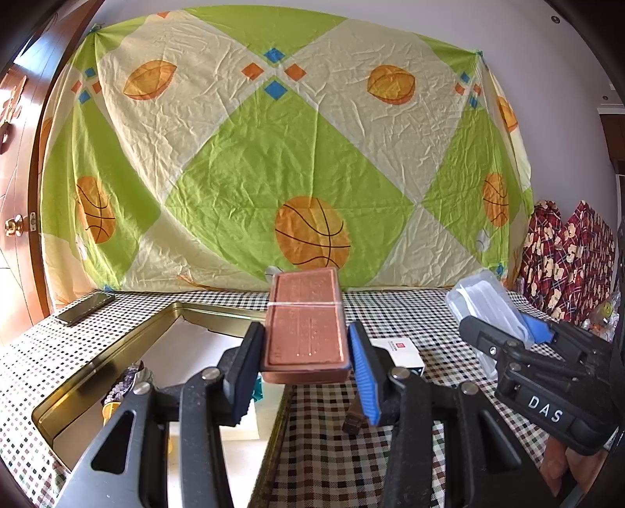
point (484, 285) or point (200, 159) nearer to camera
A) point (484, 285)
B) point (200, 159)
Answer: A
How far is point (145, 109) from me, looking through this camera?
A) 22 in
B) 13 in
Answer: B
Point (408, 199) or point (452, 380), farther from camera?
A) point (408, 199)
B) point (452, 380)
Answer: A
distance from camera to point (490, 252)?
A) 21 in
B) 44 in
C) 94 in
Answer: A
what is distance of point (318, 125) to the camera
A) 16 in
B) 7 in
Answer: A
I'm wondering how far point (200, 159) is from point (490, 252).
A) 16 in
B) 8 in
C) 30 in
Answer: C
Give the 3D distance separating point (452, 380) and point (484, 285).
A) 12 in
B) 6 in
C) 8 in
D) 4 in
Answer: B
